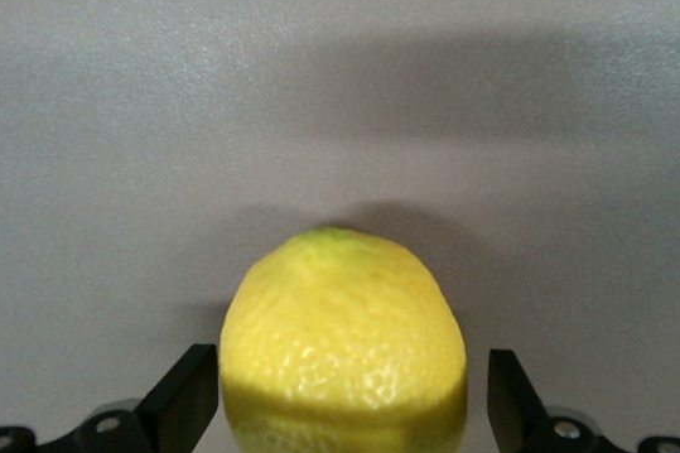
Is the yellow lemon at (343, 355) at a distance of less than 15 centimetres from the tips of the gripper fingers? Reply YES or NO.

YES

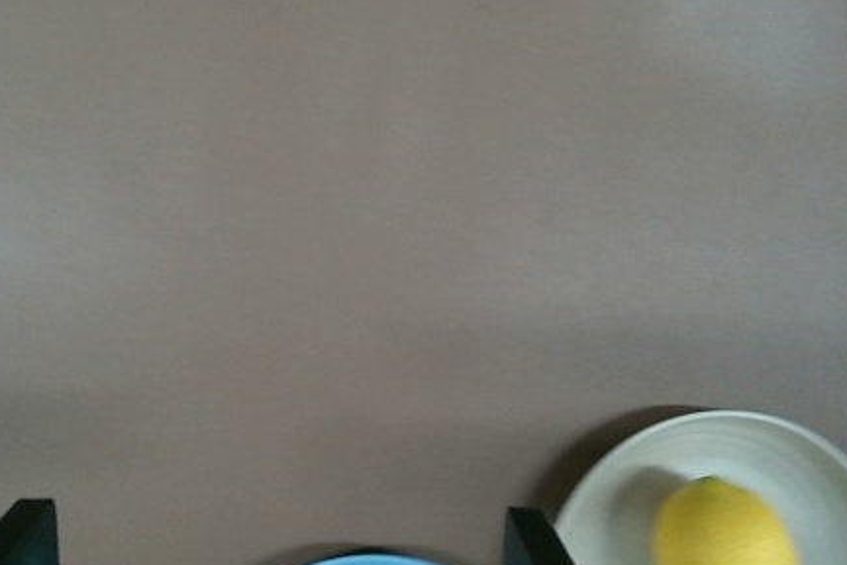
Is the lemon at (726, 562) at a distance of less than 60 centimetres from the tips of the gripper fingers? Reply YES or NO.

YES

